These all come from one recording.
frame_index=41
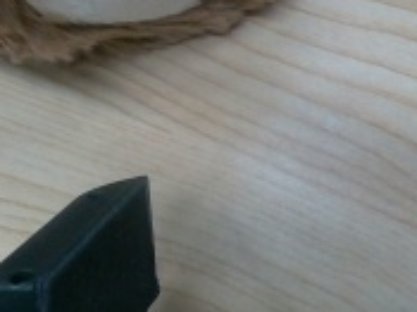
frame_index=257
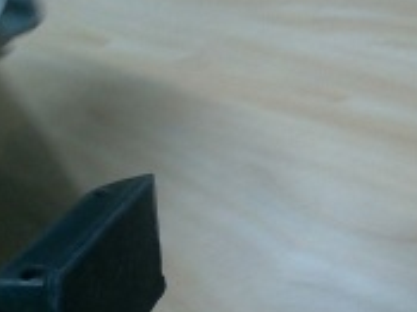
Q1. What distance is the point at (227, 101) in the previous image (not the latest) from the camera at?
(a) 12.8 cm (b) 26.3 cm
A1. a

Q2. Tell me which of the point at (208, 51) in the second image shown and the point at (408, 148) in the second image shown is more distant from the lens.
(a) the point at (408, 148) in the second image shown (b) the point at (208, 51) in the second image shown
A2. b

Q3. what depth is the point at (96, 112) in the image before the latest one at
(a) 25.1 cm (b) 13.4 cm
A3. b

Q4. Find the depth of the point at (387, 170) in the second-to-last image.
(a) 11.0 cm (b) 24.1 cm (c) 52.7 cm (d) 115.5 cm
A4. a

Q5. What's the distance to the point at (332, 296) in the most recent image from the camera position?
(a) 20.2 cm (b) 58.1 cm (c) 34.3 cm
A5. a

